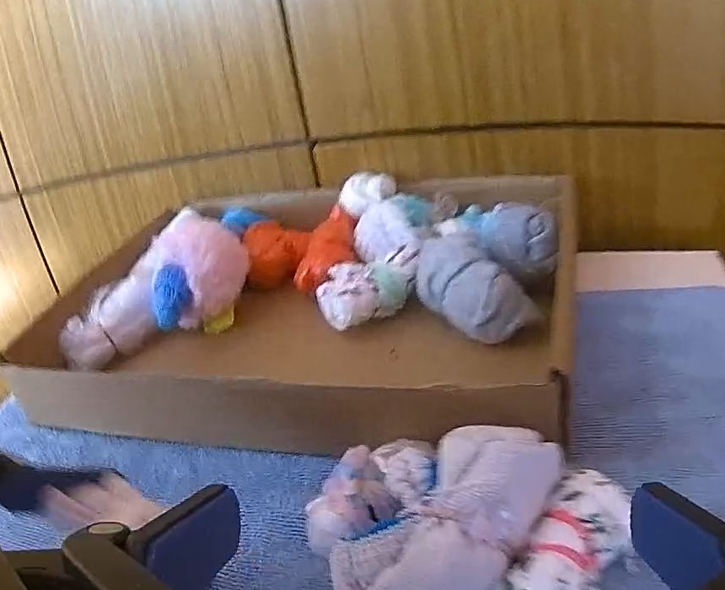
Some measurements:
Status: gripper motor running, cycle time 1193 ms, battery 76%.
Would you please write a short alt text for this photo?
Rolled-up bundles of soft fabric sit in and in front of a shallow open box on a blue cloth.
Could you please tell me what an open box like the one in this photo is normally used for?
It is normally used for holding, storing or carrying items.
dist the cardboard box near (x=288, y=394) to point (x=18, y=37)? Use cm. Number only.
41.6
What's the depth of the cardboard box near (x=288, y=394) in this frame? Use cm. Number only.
24.6
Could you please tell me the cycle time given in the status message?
The cycle time given is 1193 ms.
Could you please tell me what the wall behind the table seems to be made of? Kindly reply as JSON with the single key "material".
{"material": "wood"}
